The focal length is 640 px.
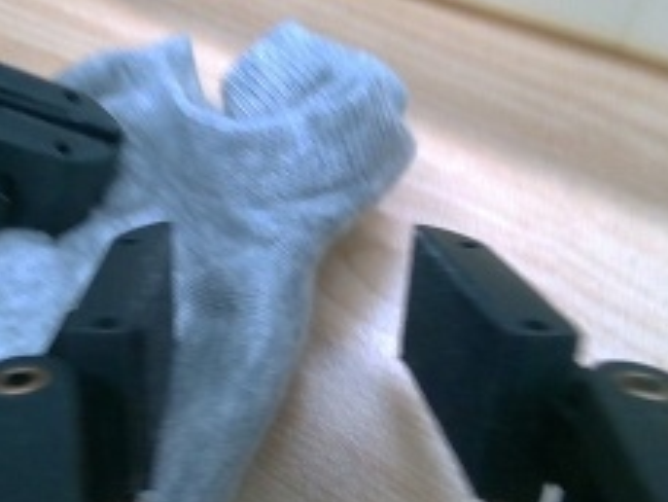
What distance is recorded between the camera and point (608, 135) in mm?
152

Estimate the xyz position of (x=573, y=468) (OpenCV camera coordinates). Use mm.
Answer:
(24, 22, 69)

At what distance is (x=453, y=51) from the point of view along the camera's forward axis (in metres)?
0.169

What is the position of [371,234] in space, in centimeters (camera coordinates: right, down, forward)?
(0.8, -0.3, 13.7)

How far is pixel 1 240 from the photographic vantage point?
10.0 cm

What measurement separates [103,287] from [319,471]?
0.055 metres

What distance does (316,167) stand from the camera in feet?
0.313

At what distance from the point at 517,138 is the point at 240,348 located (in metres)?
0.090

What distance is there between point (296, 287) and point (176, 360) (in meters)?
0.021

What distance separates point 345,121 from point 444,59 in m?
0.081

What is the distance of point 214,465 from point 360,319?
0.152ft

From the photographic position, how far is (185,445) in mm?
89

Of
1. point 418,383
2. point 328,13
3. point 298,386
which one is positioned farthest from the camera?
point 328,13

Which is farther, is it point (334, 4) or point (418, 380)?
point (334, 4)

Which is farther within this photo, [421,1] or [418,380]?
[421,1]

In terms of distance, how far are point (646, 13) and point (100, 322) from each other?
0.456 feet

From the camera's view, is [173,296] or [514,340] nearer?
[514,340]

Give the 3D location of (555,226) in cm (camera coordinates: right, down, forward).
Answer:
(4.5, -0.5, 13.8)

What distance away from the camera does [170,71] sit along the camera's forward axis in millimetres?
107

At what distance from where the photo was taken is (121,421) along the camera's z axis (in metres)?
0.067

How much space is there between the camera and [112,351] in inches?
2.56

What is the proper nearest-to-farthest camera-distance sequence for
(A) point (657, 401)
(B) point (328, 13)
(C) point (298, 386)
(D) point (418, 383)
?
1. (A) point (657, 401)
2. (D) point (418, 383)
3. (C) point (298, 386)
4. (B) point (328, 13)

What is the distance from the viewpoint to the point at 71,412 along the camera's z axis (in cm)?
5.7
